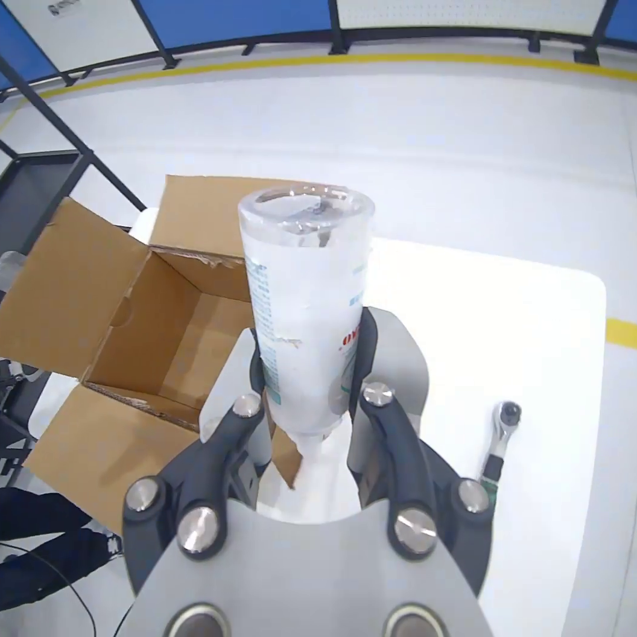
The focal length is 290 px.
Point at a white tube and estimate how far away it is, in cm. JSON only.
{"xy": [306, 237], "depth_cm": 7.5}
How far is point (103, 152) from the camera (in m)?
1.918
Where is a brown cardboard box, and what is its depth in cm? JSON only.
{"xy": [148, 326], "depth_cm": 48.8}
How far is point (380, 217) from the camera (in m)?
1.331
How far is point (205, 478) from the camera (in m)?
0.068
